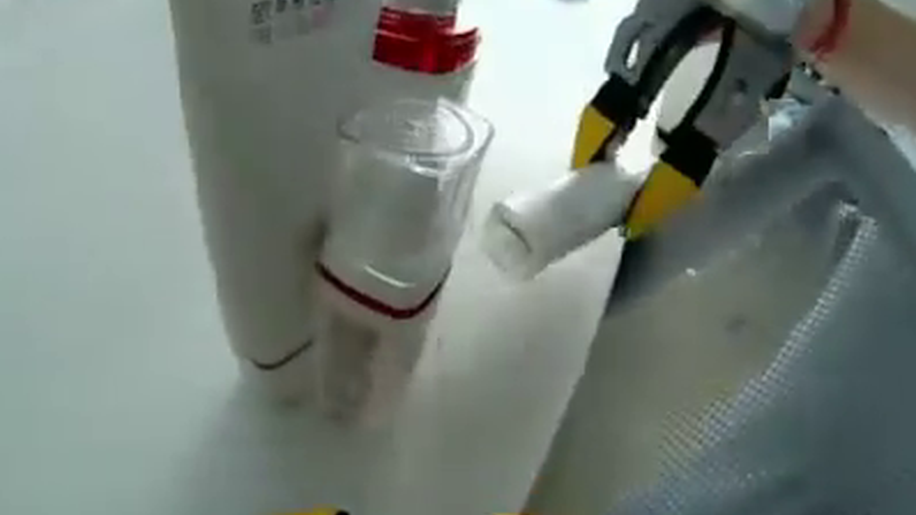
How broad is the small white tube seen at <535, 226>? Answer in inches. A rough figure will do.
1in

